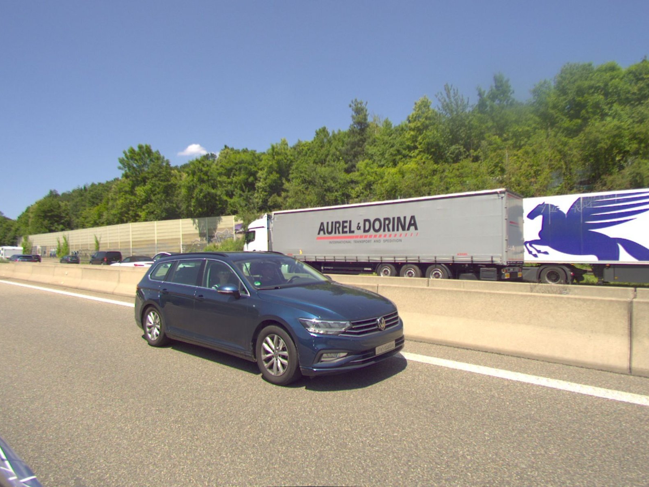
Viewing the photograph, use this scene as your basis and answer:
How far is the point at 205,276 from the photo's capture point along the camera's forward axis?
5.49 meters

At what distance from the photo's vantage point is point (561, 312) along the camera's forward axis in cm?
525

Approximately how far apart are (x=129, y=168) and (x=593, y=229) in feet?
220

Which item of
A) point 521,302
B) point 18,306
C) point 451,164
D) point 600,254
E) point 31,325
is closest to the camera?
point 521,302

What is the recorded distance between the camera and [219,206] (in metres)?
56.8

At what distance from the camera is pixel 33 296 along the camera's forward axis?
45.5 ft

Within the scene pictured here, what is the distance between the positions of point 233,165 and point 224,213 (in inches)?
340

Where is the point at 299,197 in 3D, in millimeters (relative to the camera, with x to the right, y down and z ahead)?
(-2955, -5245, 47053)

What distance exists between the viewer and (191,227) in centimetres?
5709

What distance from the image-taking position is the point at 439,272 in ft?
58.6

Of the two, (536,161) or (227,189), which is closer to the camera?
(536,161)

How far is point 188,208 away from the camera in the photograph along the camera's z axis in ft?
188

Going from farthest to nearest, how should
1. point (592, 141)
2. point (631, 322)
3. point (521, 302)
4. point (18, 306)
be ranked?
point (592, 141), point (18, 306), point (521, 302), point (631, 322)

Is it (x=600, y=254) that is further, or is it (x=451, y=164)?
(x=451, y=164)

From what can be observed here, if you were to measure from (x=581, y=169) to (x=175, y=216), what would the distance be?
55.0 meters

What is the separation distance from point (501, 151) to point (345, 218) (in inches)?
770

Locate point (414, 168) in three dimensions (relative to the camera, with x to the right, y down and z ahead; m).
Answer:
(8.58, -7.03, 38.96)

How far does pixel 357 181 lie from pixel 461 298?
3909cm

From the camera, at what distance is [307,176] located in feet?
162

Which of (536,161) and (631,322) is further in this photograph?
(536,161)

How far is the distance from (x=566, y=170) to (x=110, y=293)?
34.4 m

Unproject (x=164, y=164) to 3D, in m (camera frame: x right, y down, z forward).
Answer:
(-24.28, -11.61, 60.80)

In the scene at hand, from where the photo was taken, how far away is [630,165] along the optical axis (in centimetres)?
2771
